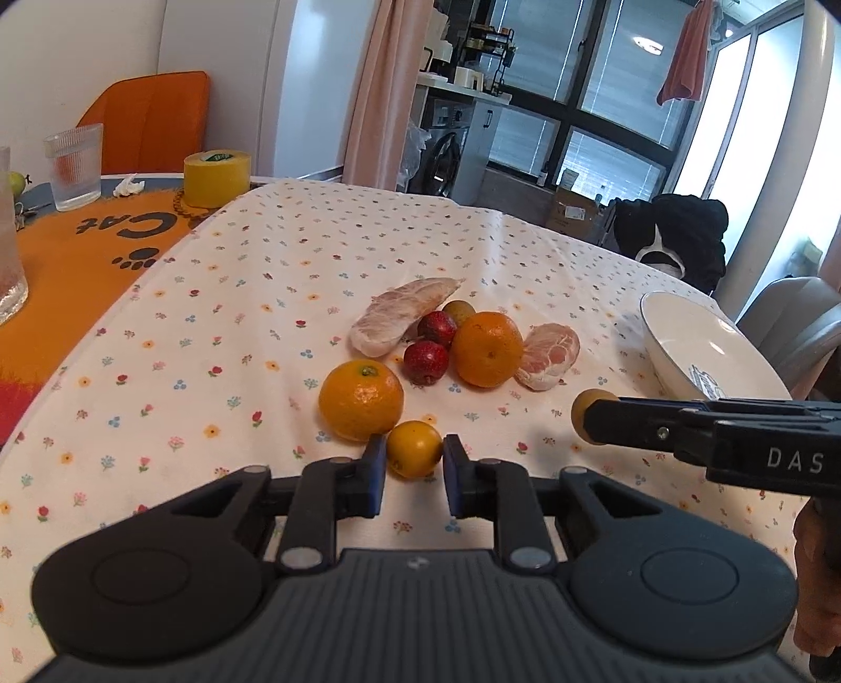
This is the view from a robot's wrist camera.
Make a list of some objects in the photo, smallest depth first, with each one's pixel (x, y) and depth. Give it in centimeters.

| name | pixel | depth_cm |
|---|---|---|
| peeled citrus segment | [587, 397] | 16.9 |
| dark red fruit | [425, 362] | 21.4 |
| dark red fruit | [438, 327] | 23.1 |
| peeled citrus segment | [391, 313] | 23.1 |
| peeled citrus segment | [551, 350] | 24.5 |
| white bowl | [696, 353] | 32.1 |
| yellow tape roll | [212, 179] | 34.6 |
| orange chair | [151, 123] | 69.3 |
| black washing machine | [448, 121] | 159.1 |
| cardboard box | [572, 214] | 224.0 |

